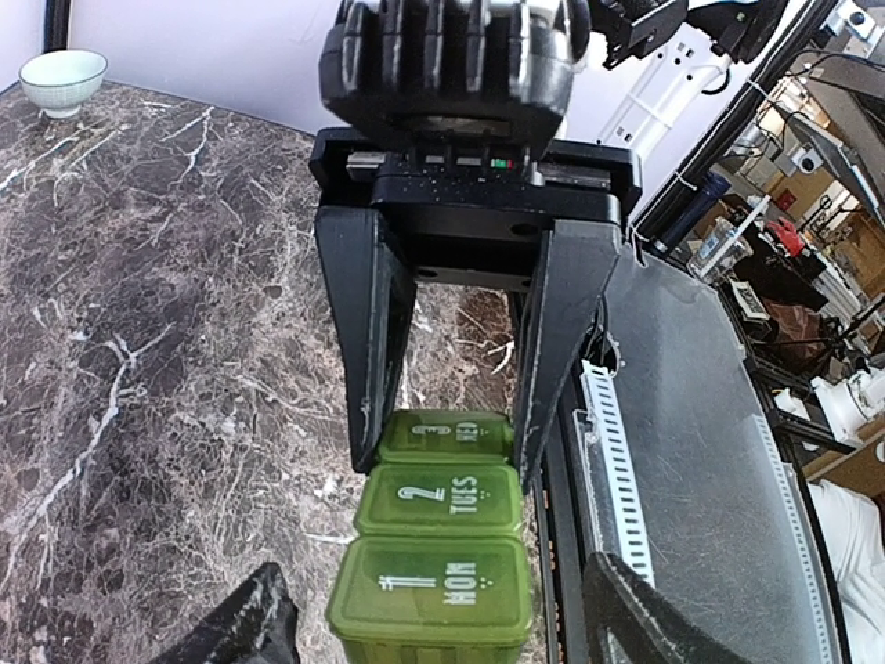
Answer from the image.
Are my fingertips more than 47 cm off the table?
no
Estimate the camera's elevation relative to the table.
30.2 cm
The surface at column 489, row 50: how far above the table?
29.0 cm
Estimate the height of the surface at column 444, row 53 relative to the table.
28.7 cm
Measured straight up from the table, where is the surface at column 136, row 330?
0.0 cm
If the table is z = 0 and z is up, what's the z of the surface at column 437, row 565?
20.9 cm
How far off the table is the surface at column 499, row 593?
21.8 cm
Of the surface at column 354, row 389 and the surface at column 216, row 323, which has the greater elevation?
the surface at column 354, row 389
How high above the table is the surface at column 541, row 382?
21.9 cm
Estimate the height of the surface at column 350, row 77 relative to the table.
28.0 cm
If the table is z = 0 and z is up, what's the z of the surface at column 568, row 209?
25.3 cm
